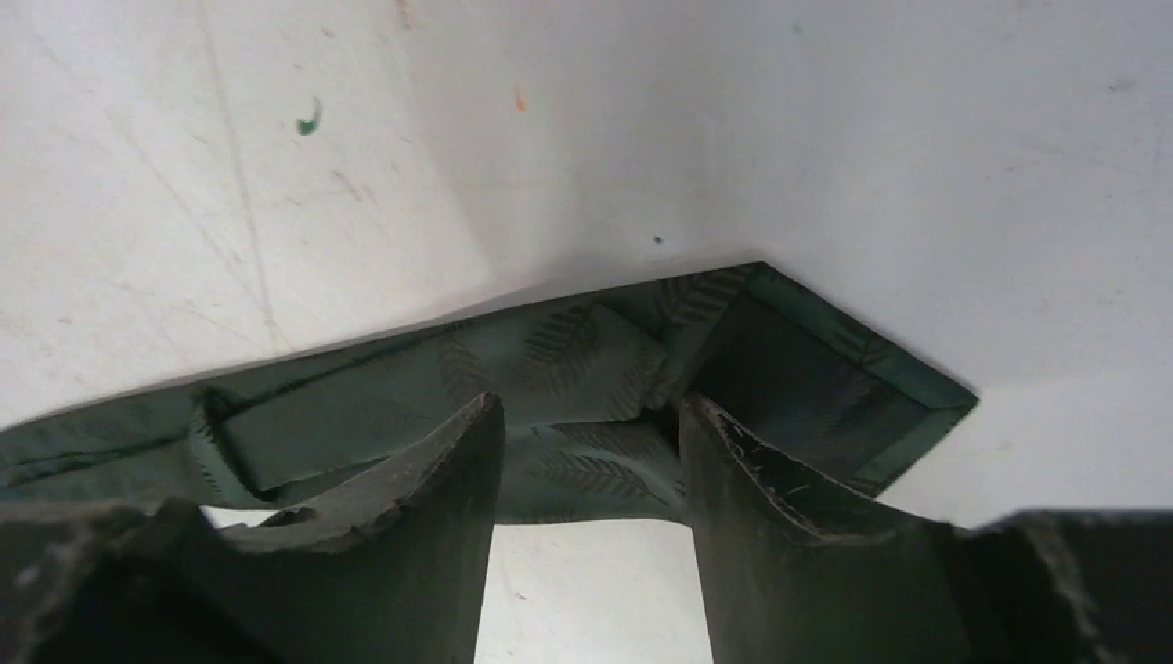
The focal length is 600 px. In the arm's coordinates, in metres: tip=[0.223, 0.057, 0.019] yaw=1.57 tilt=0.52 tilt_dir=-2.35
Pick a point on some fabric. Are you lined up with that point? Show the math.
Fabric: at (246, 439)
Where the gripper would land: (604, 381)
Error right in the image ≈ -0.153 m
Error up in the image ≈ -0.064 m
Image right, in the arm's axes = (cos(yaw), sin(yaw)) = (cos(1.57), sin(1.57)) = (0.001, 1.000)
Image up, in the arm's axes = (-sin(yaw), cos(yaw)) = (-1.000, 0.001)
Move = error right × image right + error up × image up = -0.153 × (0.001, 1.000) + (-0.064) × (-1.000, 0.001) = (0.064, -0.153) m
Goal = tip + move = (0.223, 0.057) + (0.064, -0.153) = (0.287, -0.096) m
Length of the move = √(0.064² + (-0.153)²) = 0.166 m
Lined up (within 0.02 m)? 0.166 ≥ 0.02, so no
